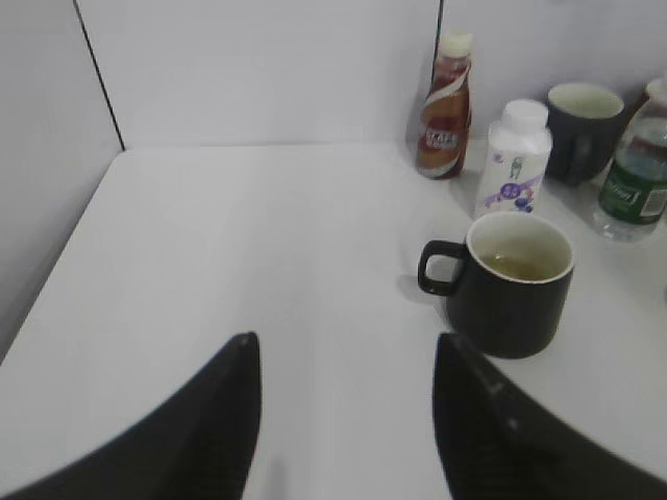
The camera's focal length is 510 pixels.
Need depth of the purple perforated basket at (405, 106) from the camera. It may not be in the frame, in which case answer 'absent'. absent
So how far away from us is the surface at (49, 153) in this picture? The surface at (49, 153) sits about 53.4 cm away.
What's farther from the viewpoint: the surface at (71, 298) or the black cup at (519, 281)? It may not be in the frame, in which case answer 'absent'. I think the surface at (71, 298).
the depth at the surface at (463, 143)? 57.9 cm.
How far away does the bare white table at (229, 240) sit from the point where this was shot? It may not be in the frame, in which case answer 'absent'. 53.1 cm or so.
